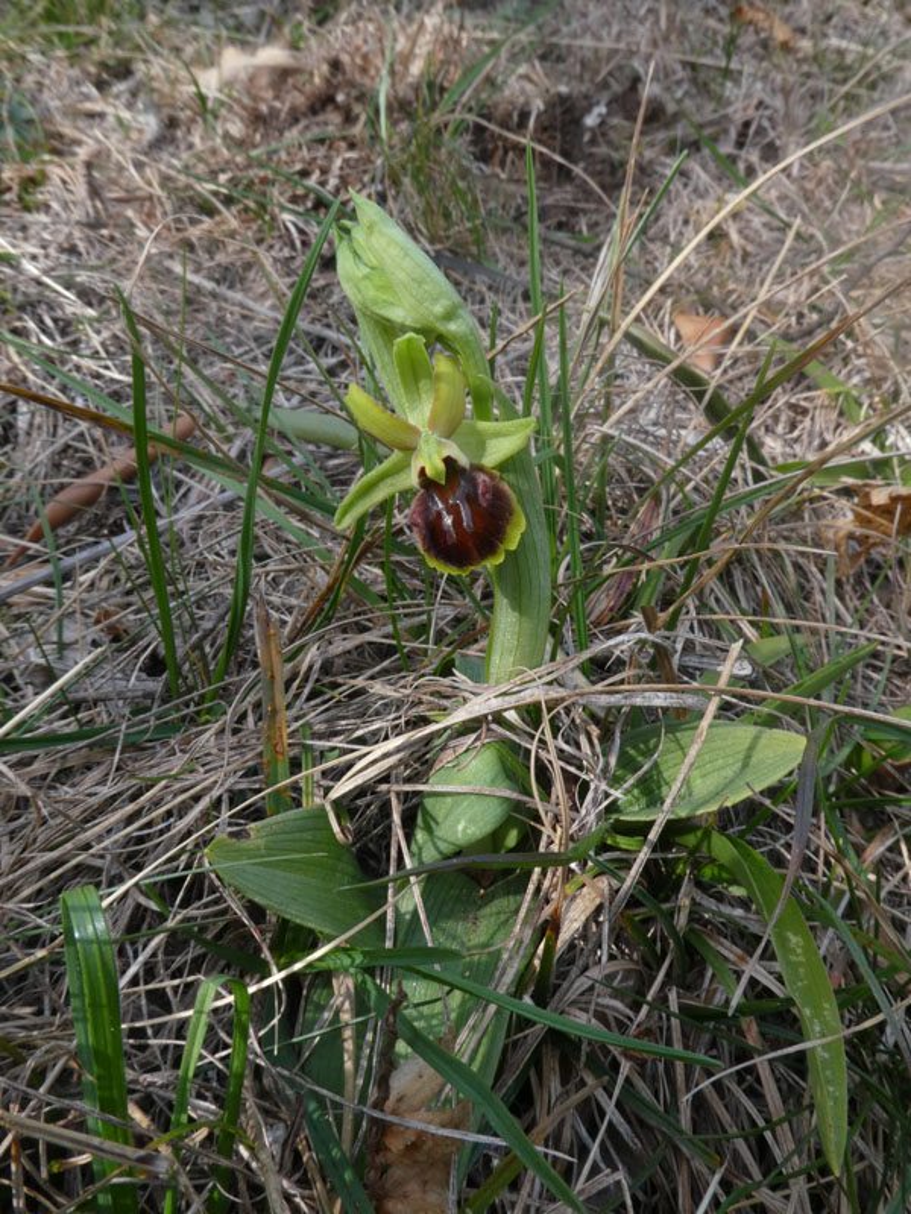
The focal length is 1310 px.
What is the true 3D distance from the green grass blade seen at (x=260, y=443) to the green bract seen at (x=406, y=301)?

2.9 cm

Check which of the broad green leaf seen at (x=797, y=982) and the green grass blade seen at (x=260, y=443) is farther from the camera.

the green grass blade

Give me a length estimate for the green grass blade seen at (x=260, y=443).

6.5 cm

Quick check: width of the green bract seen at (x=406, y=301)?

1.1 cm

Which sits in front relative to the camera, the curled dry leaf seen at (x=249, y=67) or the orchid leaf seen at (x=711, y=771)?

the orchid leaf

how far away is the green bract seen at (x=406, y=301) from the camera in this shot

14.7 cm

